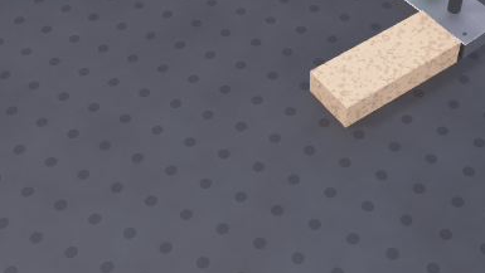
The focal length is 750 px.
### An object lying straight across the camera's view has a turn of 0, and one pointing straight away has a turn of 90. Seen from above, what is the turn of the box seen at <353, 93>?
33 degrees

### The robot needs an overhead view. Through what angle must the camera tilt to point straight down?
38 degrees

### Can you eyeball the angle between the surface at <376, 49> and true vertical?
90 degrees

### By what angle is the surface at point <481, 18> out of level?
0 degrees

